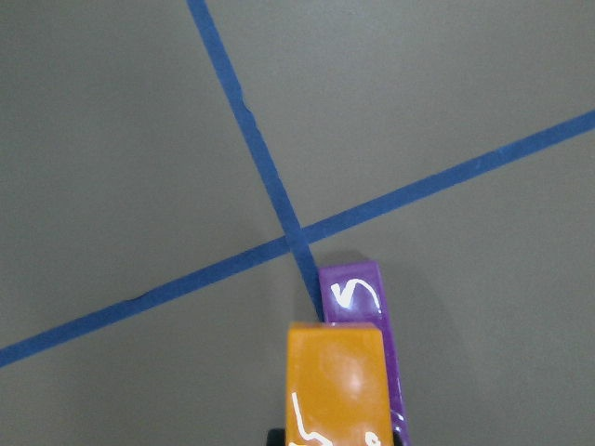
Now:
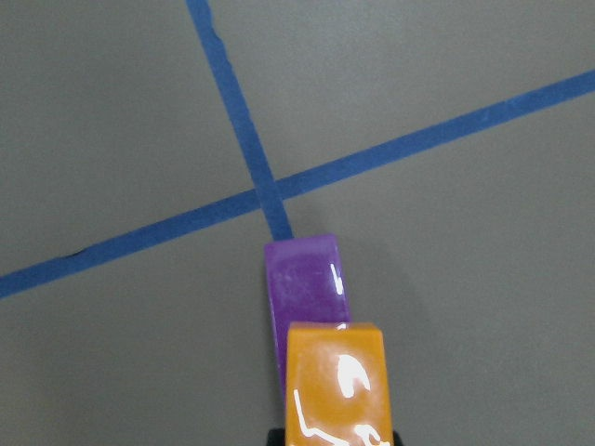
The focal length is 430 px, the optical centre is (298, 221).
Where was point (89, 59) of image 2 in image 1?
[142, 133]
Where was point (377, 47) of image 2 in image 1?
[383, 111]
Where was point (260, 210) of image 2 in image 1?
[290, 253]
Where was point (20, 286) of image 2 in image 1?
[95, 326]
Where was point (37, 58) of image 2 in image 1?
[98, 134]
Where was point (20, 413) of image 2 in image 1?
[101, 431]
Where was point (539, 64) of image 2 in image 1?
[522, 118]
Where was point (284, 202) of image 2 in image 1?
[310, 245]
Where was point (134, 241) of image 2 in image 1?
[187, 284]
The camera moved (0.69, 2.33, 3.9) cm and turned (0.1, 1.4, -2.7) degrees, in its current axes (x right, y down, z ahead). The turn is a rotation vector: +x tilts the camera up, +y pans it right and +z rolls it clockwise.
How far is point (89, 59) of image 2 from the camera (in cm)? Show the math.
Match in image 1: (142, 133)
Lens distortion: small
With the camera's turn undone = (142, 133) rotated by (-0.1, -1.4, 2.7) degrees = (134, 125)
Parallax in y = 125 - 59 = 66 px
Pixels from centre = 125 - 221 = -96 px
Depth = (focal length × move down - pixels from centre × move ahead) / parallax = (430 × 2.33 - (-96) × 3.9) / 66 = (1001.9 - (-374.4)) / 66 = 1376.3 / 66 = 20.9 cm
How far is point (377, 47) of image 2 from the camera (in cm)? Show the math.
Match in image 1: (383, 111)
Lens distortion: small
With the camera's turn undone = (383, 111) rotated by (-0.1, -1.4, 2.7) degrees = (377, 116)
Parallax in y = 116 - 47 = 69 px
Pixels from centre = 116 - 221 = -105 px
Depth = (focal length × move down - pixels from centre × move ahead) / parallax = (430 × 2.33 - (-105) × 3.9) / 69 = (1001.9 - (-409.5)) / 69 = 1411.4 / 69 = 20.5 cm
